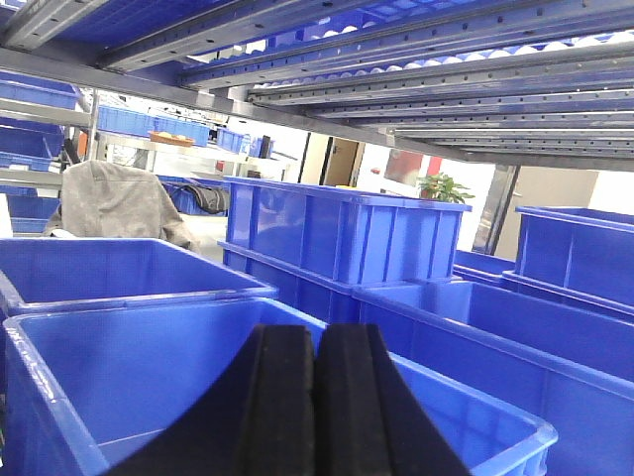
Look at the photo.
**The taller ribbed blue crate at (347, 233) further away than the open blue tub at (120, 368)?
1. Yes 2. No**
1

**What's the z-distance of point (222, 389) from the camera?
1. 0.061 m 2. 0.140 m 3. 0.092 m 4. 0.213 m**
3

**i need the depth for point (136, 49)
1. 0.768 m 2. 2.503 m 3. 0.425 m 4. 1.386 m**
1

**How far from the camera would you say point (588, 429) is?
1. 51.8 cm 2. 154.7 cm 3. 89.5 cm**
1

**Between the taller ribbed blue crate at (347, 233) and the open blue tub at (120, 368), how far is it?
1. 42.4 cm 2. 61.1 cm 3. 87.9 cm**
1

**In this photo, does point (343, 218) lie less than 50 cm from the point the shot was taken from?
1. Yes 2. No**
2

